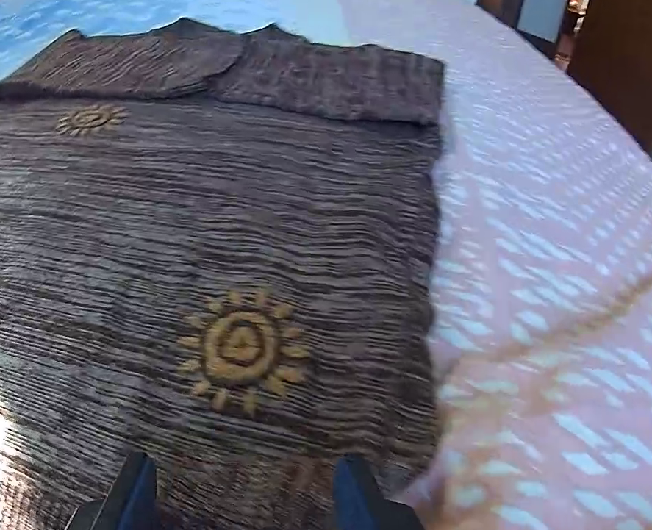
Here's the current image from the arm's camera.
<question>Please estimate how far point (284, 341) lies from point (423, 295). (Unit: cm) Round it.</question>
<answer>approximately 6 cm</answer>
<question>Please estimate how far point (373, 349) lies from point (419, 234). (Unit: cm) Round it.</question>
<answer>approximately 7 cm</answer>
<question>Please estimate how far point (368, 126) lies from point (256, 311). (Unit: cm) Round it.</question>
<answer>approximately 16 cm</answer>
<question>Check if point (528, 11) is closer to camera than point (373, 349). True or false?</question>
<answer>false</answer>
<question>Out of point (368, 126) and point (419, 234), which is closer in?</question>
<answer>point (419, 234)</answer>
